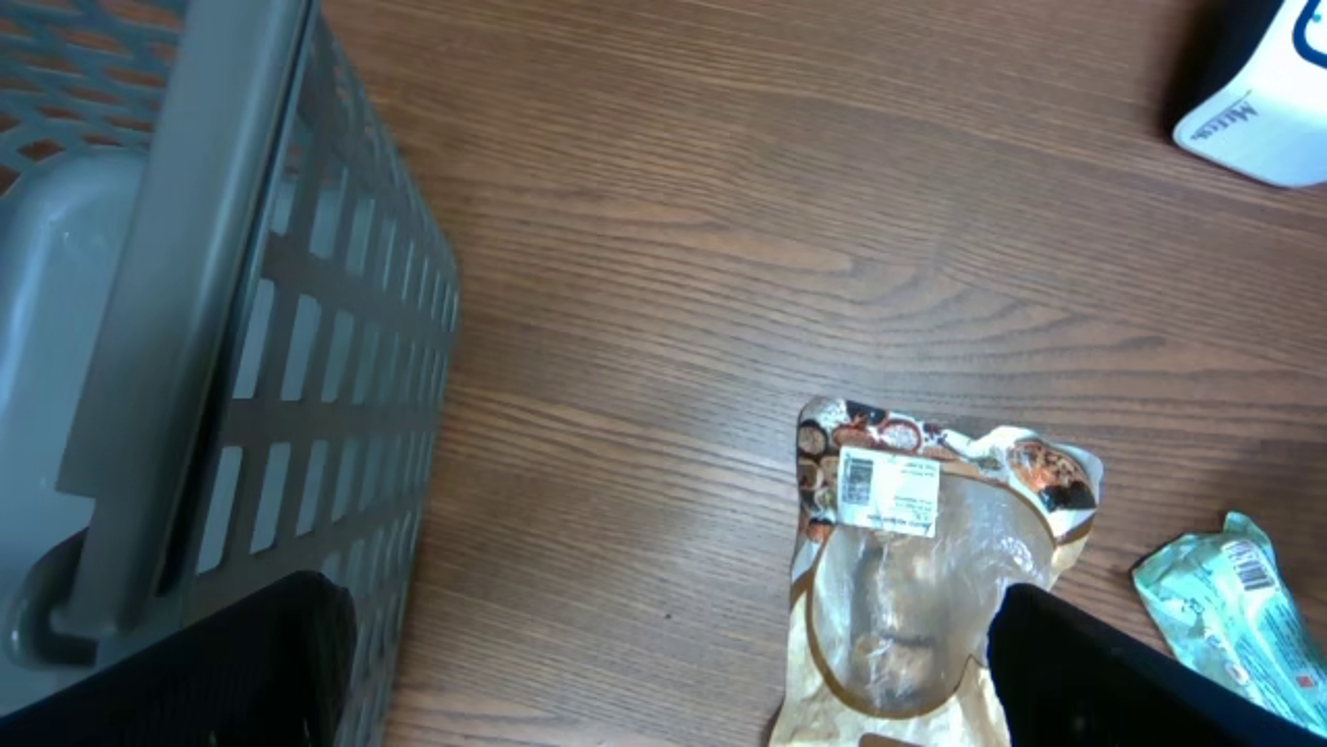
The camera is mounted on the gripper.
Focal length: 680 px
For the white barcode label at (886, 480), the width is 4.8 centimeters.
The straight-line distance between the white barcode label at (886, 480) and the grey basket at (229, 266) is 30.3 centimeters.
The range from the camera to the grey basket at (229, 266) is 10.7 centimeters.
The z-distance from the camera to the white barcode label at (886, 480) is 33.9 centimeters.
